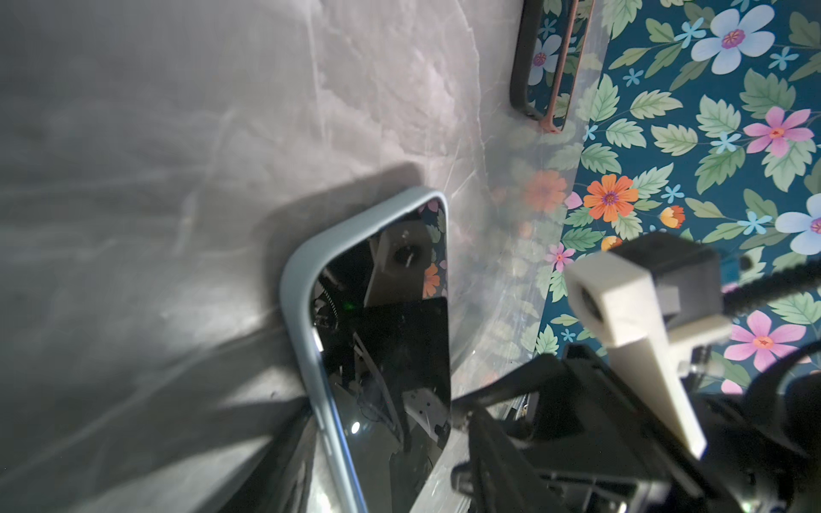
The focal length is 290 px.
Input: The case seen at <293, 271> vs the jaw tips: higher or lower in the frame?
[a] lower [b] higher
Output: [b]
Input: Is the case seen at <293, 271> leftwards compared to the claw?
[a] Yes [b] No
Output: [a]
